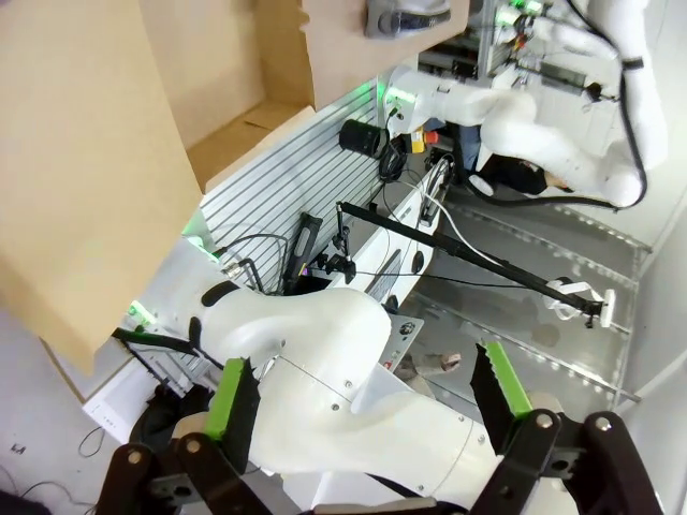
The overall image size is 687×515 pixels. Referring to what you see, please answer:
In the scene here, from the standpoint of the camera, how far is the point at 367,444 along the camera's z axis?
0.403 meters

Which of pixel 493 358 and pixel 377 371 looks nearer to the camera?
pixel 493 358

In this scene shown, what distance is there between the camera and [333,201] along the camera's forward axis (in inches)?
39.96

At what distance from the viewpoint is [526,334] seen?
2.806 meters

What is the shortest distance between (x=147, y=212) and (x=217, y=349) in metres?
0.244

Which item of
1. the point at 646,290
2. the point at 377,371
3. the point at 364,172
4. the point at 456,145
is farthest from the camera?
the point at 646,290

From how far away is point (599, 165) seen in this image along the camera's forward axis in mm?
764

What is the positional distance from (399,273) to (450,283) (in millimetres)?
1953

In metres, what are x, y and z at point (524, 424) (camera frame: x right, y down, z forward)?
(0.049, 0.044, 0.093)

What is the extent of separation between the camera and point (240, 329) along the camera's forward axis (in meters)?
0.464

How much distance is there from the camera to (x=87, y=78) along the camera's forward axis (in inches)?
7.36

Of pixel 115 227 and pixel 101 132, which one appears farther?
pixel 115 227

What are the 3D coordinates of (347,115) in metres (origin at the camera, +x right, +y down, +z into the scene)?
(0.004, -0.362, 0.903)

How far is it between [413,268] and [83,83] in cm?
142.1

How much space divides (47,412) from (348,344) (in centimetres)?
146.3

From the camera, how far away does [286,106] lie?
0.449m

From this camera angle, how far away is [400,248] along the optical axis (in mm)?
1294

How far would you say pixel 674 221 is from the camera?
2.606 meters

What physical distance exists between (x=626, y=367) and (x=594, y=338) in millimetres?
386

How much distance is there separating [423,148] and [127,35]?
3.475 feet

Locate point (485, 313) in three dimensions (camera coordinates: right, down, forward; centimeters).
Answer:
(112.7, 39.9, 298.3)

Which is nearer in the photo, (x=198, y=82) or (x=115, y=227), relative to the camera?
(x=115, y=227)

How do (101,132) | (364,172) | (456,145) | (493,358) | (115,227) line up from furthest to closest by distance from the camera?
(456,145)
(364,172)
(115,227)
(101,132)
(493,358)
